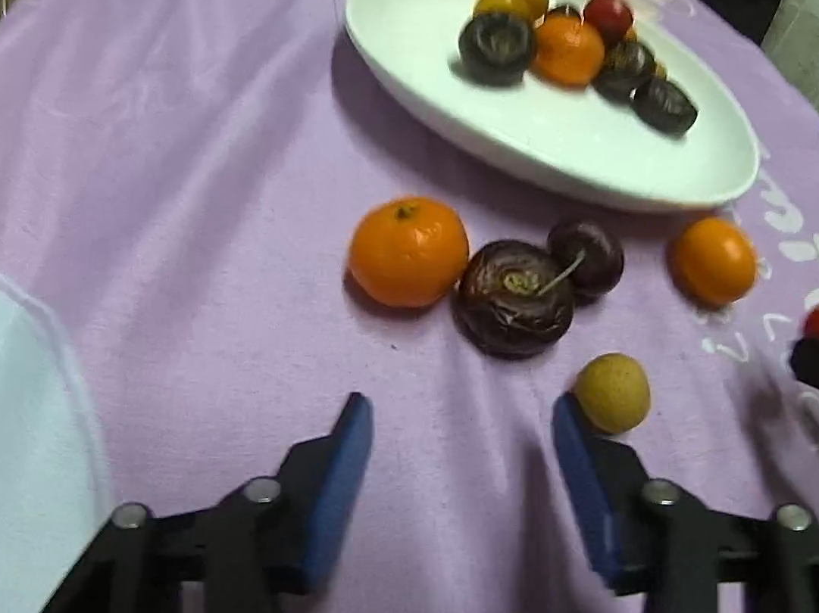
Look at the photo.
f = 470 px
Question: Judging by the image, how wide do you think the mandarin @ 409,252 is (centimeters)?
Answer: 3.6 cm.

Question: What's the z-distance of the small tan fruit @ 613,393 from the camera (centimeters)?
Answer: 13.5 cm.

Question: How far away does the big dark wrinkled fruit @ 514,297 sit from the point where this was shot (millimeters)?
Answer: 147 mm.

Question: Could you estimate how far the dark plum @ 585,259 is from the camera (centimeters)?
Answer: 16.2 cm.

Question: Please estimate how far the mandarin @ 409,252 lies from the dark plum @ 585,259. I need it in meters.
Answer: 0.064 m.

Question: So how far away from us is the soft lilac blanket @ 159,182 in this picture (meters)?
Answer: 0.153 m.

